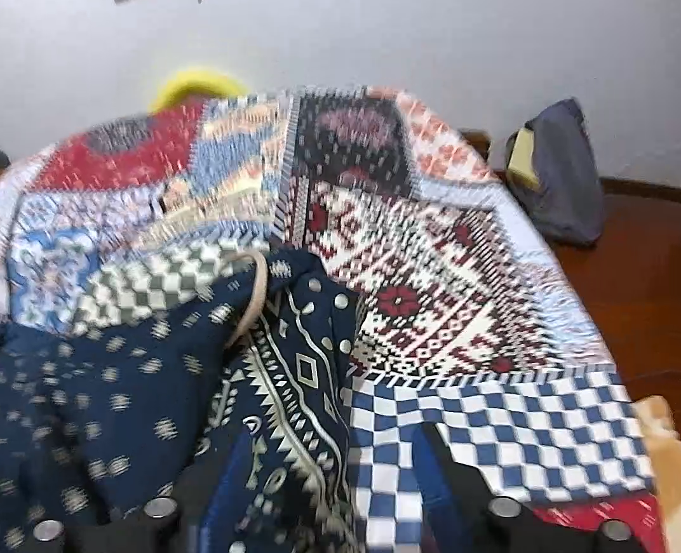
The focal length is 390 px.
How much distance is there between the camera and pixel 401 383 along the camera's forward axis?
0.868 ft

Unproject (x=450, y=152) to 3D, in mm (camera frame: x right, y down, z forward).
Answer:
(146, -169, 492)

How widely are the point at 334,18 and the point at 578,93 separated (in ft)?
2.875

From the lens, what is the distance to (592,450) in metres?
0.196

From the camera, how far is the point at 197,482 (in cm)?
7.6

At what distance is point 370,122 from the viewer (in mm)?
481

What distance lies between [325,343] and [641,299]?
1.203 meters

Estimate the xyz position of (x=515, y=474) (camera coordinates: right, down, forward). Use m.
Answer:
(0.102, 0.109, 0.187)

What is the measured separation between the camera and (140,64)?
3.274ft

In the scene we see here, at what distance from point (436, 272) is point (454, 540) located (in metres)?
0.296

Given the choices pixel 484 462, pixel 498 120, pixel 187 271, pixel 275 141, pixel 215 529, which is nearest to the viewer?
pixel 215 529

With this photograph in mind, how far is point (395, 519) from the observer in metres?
0.173

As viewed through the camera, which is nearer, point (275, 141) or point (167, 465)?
point (167, 465)

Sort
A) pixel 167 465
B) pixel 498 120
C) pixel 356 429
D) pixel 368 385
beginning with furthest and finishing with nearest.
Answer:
pixel 498 120 > pixel 368 385 > pixel 356 429 > pixel 167 465

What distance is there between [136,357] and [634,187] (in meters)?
1.906

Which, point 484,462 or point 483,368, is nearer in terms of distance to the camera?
point 484,462

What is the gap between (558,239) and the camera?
1130 millimetres

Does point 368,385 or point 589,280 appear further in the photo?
point 589,280

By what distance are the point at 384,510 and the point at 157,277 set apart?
0.262 meters

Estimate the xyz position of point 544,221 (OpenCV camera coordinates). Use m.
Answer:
(0.655, -0.199, 1.142)

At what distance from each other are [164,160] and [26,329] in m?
0.280

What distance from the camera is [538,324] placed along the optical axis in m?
0.295

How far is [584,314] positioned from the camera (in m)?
0.294
